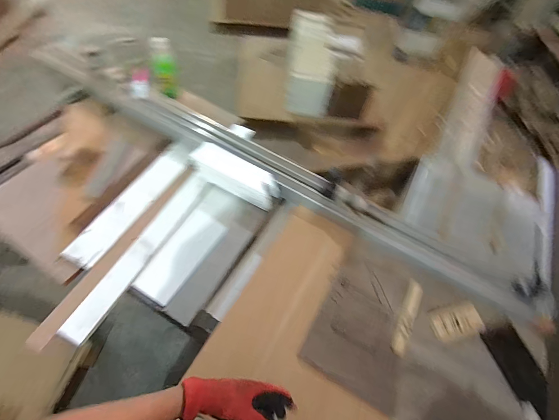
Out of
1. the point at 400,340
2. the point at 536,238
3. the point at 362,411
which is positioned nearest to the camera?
the point at 362,411

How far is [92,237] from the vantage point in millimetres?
746

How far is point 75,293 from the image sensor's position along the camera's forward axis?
2.188 feet

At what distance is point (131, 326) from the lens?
4.701 feet

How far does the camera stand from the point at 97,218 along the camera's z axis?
2.555 ft

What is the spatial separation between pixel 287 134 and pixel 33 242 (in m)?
1.586

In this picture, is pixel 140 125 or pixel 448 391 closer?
pixel 448 391

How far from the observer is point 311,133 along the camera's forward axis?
6.632ft

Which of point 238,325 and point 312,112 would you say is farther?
point 312,112

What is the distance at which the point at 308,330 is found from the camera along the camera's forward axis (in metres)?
0.652

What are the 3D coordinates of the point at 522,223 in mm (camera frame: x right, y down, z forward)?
(787, 43, 920)

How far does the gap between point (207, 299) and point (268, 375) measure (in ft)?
0.741

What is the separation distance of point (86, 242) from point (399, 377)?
0.819m

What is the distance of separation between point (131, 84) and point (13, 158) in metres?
0.419

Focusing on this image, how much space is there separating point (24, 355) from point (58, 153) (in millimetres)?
1065

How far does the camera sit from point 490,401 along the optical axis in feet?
1.985

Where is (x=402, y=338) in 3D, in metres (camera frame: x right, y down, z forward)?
(0.279, 0.293, 0.647)

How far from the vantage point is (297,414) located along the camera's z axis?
57.4 centimetres

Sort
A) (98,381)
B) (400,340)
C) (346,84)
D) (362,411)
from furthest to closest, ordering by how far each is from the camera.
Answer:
(346,84)
(98,381)
(400,340)
(362,411)

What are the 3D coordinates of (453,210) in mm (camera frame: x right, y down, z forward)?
(554, 2, 907)

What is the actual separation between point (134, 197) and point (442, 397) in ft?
2.977

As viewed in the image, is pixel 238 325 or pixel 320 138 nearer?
pixel 238 325

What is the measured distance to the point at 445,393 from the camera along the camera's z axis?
61.5 centimetres
